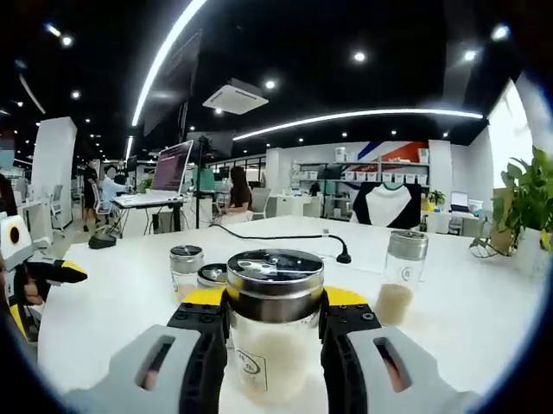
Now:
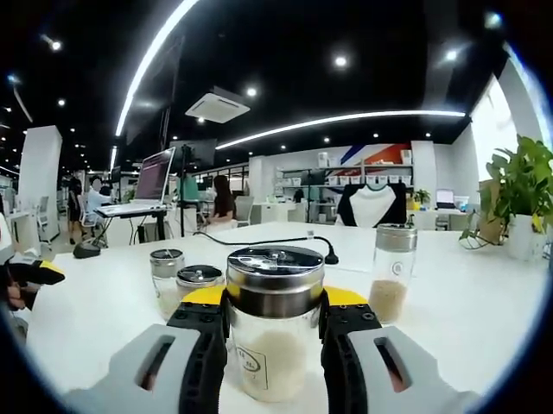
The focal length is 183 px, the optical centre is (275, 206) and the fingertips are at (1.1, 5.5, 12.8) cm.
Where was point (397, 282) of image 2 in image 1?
[405, 287]
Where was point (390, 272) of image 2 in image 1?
[400, 277]
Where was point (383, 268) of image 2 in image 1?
[393, 273]
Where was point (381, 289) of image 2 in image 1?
[389, 292]
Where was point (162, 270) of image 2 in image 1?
[182, 266]
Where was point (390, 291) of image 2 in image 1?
[397, 294]
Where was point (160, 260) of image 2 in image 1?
[179, 256]
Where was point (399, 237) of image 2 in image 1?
[411, 245]
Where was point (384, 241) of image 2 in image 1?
[396, 248]
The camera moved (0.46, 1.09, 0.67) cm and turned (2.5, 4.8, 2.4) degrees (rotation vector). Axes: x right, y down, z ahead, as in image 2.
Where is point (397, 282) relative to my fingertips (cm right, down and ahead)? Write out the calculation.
In image 1: (405, 287)
Lens distortion: too large to triangulate
Estimated depth ≈ 16.1 cm
Right of the camera ≈ 13.9 cm
Down from the camera ≈ 8.6 cm
Offset = (right, down, depth) - fingertips = (13.9, 8.6, 16.1) - (1.1, 5.5, 12.8) = (12.8, 3.1, 3.3) cm
Between the fingers? no
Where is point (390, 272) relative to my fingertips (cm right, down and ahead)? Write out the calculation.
In image 1: (400, 277)
Lens distortion: too large to triangulate
Estimated depth ≈ 16.5 cm
Right of the camera ≈ 13.0 cm
Down from the camera ≈ 7.4 cm
Offset = (right, down, depth) - fingertips = (13.0, 7.4, 16.5) - (1.1, 5.5, 12.8) = (11.9, 1.9, 3.7) cm
Between the fingers? no
